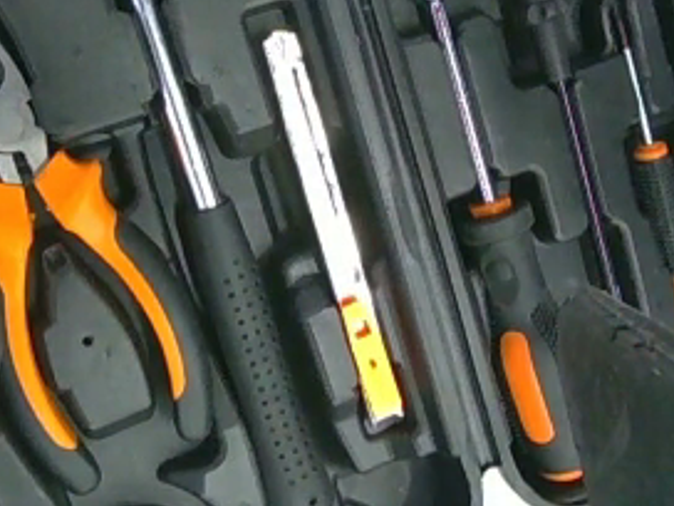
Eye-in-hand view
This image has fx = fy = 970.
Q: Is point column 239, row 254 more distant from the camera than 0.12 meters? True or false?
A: true
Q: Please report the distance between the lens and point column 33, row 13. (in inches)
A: 9.8 inches
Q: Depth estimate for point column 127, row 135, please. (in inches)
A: 10.5 inches
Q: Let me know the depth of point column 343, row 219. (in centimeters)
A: 28.8 centimeters
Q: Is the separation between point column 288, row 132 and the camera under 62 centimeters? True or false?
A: true
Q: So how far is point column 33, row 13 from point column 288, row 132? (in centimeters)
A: 7.8 centimeters
